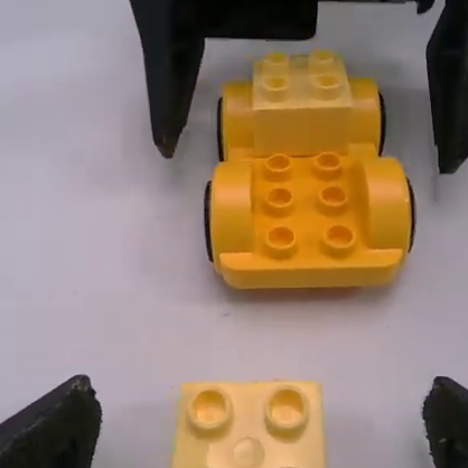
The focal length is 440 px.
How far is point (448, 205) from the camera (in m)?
0.161
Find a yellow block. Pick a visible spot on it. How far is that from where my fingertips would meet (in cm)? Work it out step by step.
Where the fingertips would meet: at (259, 401), depth: about 9.5 cm
Yellow block: at (251, 437), depth: about 9.1 cm
Forward = object depth - fingertip depth = 9.1 - 9.5 = -0.4 cm
Right of the fingertips: about -0.2 cm
Down from the fingertips: about 0.6 cm
Total distance = sqrt(forward^2 + right^2 + down^2) = sqrt((-0.4)^2 + (-0.2)^2 + 0.6^2) = 0.7 cm
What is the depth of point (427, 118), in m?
0.197
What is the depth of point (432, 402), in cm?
9.2
